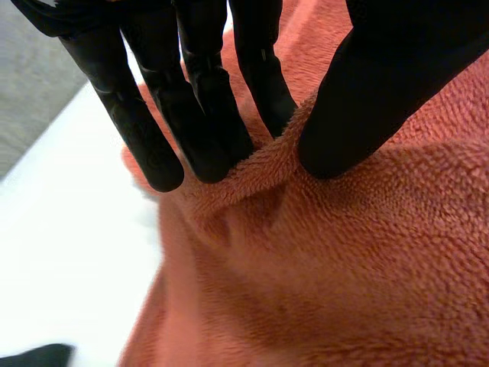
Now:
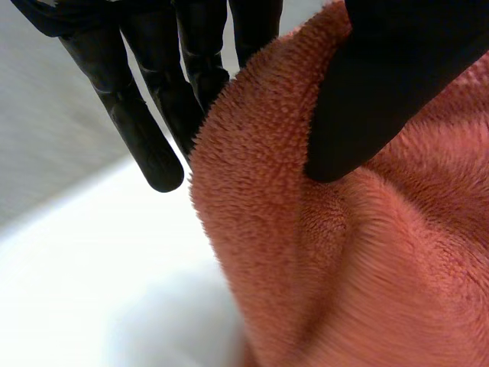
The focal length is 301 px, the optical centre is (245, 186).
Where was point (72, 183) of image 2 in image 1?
[5, 167]
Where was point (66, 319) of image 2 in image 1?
[42, 279]
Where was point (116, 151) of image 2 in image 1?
[39, 117]
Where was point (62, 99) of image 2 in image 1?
out of view
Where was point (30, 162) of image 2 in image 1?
out of view
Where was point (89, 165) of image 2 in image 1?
[15, 141]
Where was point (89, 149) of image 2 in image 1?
[4, 124]
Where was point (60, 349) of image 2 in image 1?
[46, 304]
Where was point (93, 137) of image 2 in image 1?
[2, 108]
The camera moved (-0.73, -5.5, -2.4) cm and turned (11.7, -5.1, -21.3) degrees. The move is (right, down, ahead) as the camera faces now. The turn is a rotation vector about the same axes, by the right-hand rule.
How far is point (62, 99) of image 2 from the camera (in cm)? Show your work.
Match in image 1: out of view, so can't triangulate
Depth: about 50.9 cm
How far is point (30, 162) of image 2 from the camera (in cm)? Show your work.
Match in image 1: out of view, so can't triangulate
Depth: about 49.0 cm
